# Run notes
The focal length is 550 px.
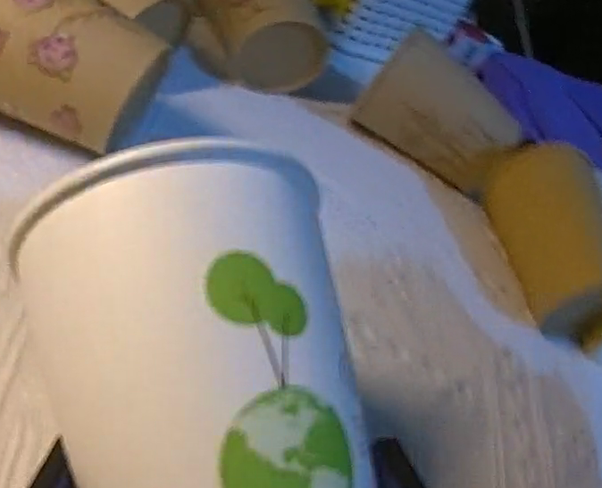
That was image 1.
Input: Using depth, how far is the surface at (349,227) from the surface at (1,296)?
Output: Close to 0.152 meters.
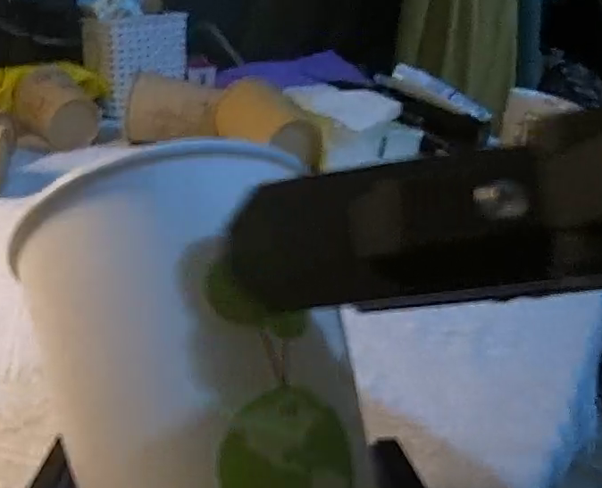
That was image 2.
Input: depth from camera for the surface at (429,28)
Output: Somewhere near 1.128 meters.
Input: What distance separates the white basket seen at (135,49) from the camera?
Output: 0.556 meters or so.
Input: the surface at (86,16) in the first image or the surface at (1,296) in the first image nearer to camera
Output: I'd say the surface at (1,296) in the first image.
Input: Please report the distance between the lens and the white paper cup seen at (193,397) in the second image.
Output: Depth: 0.080 meters.
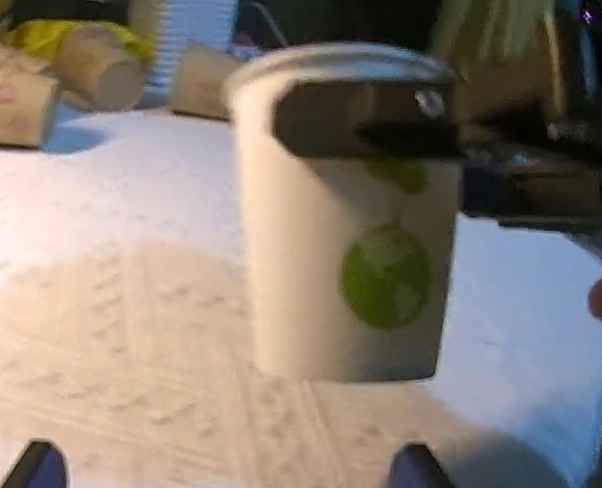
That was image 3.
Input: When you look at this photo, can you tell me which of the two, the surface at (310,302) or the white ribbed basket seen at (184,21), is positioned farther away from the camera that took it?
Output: The white ribbed basket seen at (184,21) is farther.
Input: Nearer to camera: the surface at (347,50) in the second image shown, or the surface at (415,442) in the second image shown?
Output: Looks like the surface at (415,442) in the second image shown.
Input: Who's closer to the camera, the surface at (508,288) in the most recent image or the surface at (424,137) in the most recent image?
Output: The surface at (424,137) in the most recent image is nearer the lens.
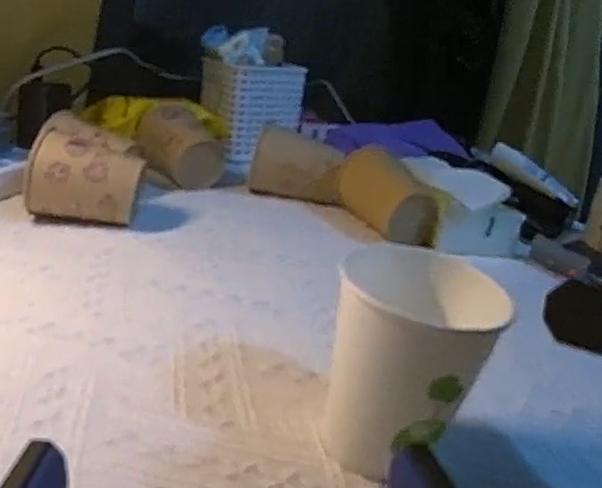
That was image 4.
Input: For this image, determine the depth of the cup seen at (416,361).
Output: Looks like 0.185 meters.
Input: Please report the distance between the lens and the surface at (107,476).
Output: The depth is 0.185 meters.
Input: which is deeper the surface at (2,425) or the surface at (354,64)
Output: It's the surface at (354,64).
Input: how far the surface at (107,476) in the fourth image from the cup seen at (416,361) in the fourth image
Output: The distance is about 0.123 meters.
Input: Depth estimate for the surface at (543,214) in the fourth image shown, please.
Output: I'd estimate 0.599 meters.
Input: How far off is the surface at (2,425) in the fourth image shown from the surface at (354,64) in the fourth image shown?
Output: 1.063 meters
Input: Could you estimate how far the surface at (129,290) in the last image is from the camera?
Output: Its depth is about 0.322 meters.
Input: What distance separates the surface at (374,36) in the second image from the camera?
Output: The camera is 1.166 meters from the surface at (374,36) in the second image.
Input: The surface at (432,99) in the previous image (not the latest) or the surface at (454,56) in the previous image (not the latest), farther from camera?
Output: The surface at (454,56) in the previous image (not the latest) sits farther back.
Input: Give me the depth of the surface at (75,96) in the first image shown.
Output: I'd estimate 0.182 meters.
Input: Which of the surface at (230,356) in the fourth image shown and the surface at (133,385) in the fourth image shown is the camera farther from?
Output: It would be the surface at (230,356) in the fourth image shown.
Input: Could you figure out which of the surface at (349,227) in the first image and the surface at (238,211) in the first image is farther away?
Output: I think the surface at (349,227) in the first image.
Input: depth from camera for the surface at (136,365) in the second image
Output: The camera is 0.082 meters from the surface at (136,365) in the second image.
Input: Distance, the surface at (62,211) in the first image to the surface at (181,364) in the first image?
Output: Looks like 0.035 meters.
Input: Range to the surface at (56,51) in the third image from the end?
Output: Approximately 0.604 meters.
